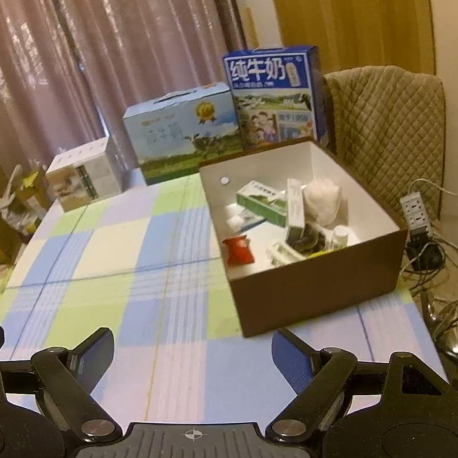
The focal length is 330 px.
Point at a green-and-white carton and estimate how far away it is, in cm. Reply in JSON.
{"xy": [261, 202], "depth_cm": 60.2}
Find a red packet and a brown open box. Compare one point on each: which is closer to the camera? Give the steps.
Red packet: pixel (238, 251), depth ~ 55.7 cm
Brown open box: pixel (316, 298), depth ~ 40.3 cm
Comparison: 40.3 < 55.7
Closer: brown open box
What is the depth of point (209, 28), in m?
1.281
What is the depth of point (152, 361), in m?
0.450
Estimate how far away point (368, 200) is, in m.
0.446
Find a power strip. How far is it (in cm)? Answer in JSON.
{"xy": [416, 212], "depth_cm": 83.6}
